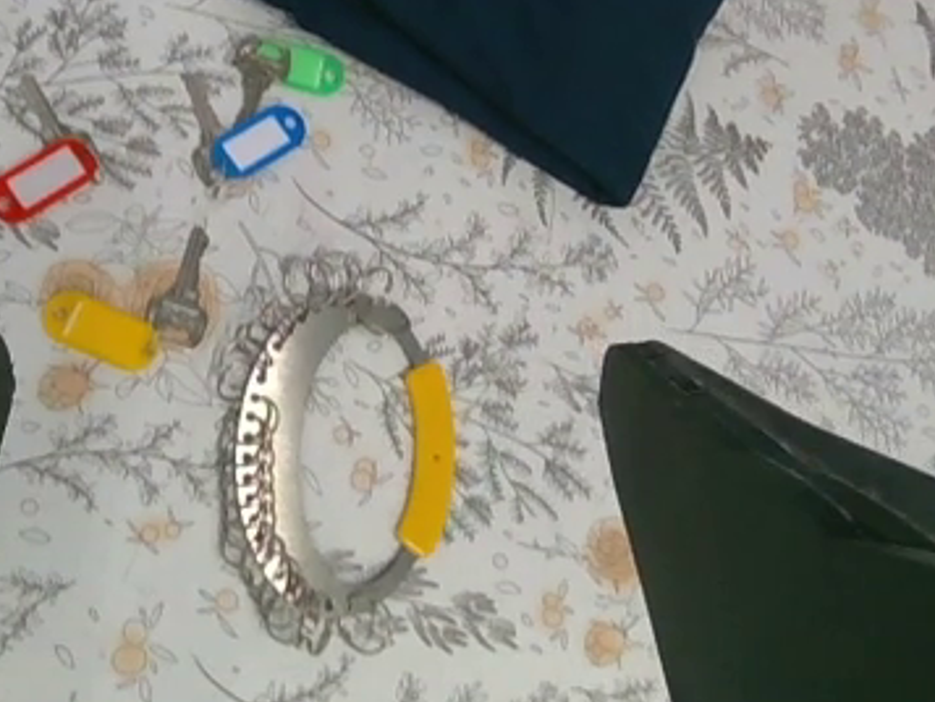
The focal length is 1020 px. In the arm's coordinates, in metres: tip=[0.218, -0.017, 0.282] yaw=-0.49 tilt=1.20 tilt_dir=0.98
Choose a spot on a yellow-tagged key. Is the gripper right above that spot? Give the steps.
Yellow-tagged key: pixel (100, 328)
Going straight down, the gripper lands at: (137, 486)
Gap right in the picture ~ -0.018 m
Gap up in the picture ~ 0.062 m
Picture right, in the arm's axes = (cos(yaw), sin(yaw)) = (cos(-0.49), sin(-0.49)) = (0.882, -0.471)
Picture up, in the arm's axes = (-sin(yaw), cos(yaw)) = (0.471, 0.882)
Move = gap right * picture right + gap up * picture up = -0.018 * (0.882, -0.471) + 0.062 * (0.471, 0.882) = (0.013, 0.063) m
New position = tip + move = (0.218, -0.017) + (0.013, 0.063) = (0.231, 0.046) m
Length of the move = sqrt(0.013**2 + 0.063**2) = 0.064 m
Lined up (within 0.02 m)? 0.064 >= 0.02, so no
